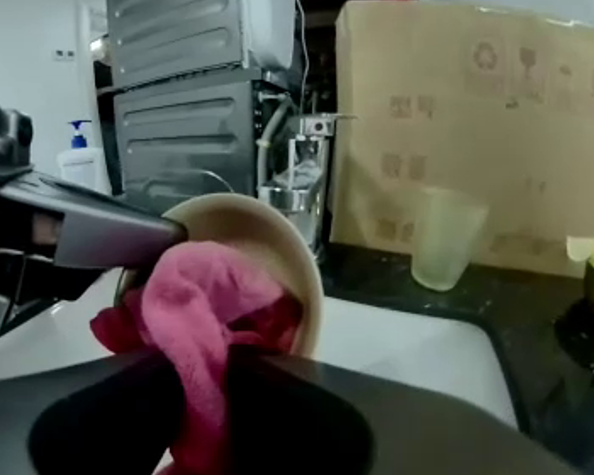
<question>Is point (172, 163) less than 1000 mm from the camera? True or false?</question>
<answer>True</answer>
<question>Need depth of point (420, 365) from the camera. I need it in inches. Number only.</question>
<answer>8.4</answer>
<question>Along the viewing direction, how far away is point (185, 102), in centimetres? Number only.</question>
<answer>57.0</answer>
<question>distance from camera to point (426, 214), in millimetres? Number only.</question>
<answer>278</answer>
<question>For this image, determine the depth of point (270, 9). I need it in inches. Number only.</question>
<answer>19.8</answer>
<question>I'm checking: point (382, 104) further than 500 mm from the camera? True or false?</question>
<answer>False</answer>
